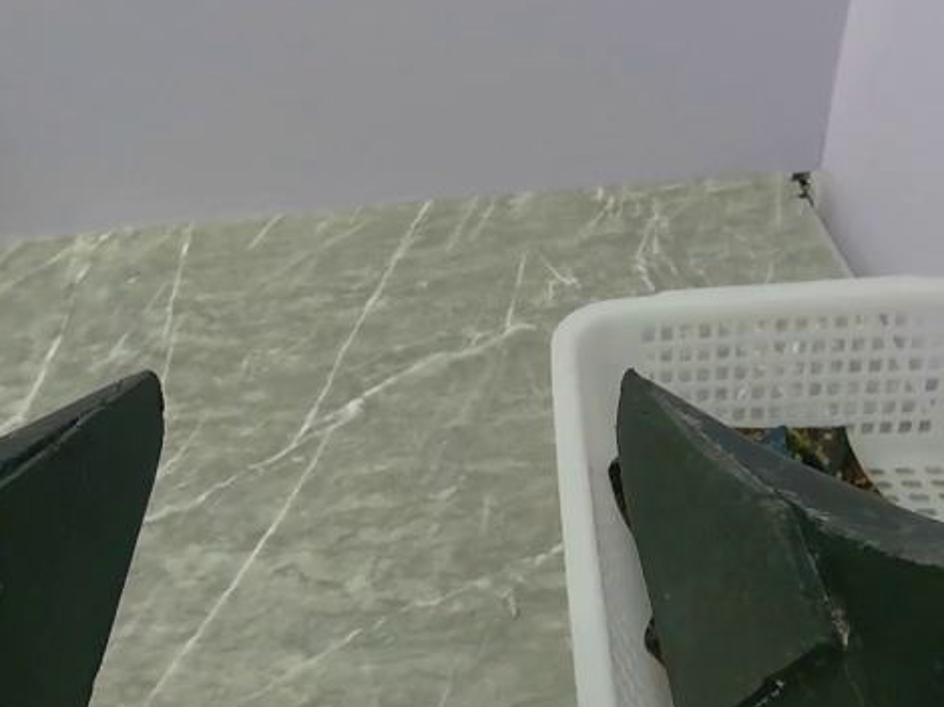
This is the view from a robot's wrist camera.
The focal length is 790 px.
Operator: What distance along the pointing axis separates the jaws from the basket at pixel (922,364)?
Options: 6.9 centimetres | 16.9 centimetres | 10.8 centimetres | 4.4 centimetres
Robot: 16.9 centimetres
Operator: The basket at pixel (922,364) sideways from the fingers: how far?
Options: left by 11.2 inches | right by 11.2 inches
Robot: right by 11.2 inches
